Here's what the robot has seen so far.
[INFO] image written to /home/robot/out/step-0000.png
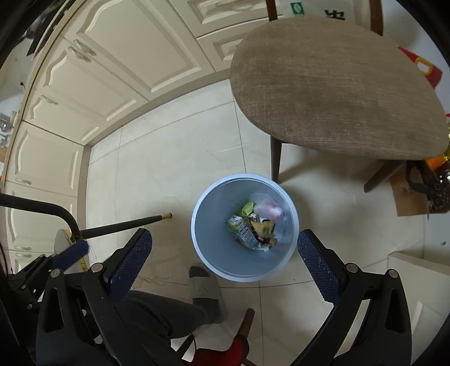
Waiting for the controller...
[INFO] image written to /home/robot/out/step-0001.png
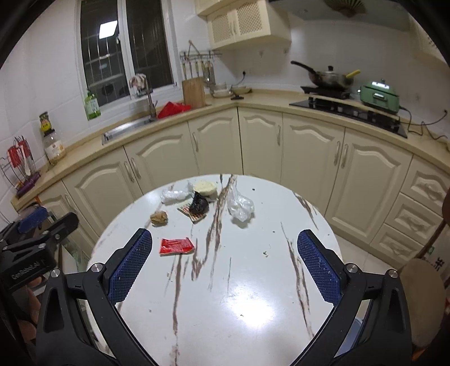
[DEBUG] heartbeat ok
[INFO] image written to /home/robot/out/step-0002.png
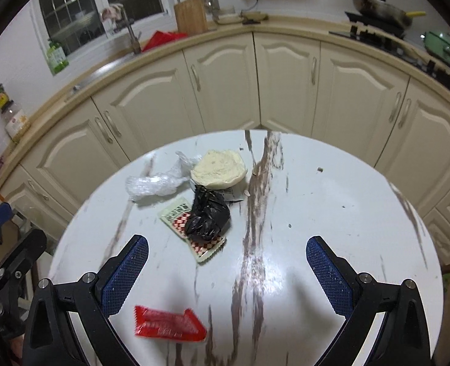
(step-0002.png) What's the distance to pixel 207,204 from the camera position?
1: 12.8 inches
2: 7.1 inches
2

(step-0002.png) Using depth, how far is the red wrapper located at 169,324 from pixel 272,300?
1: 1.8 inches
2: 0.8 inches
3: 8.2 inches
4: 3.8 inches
4

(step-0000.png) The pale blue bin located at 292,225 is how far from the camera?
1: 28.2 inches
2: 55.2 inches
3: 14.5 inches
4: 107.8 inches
3

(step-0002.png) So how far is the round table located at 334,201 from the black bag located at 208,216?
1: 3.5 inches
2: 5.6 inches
2

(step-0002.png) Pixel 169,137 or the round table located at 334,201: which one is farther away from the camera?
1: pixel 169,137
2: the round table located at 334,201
1

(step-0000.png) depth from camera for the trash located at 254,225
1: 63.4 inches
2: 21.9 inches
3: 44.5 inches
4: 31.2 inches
2

